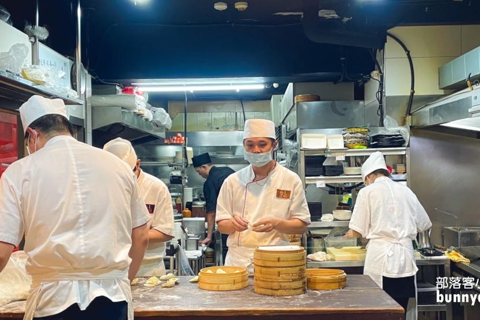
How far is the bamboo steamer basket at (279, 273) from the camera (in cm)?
207.6
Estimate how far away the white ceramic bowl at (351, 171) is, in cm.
433.6
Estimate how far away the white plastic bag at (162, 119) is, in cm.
638.3
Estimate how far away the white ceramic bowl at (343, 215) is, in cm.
434.0
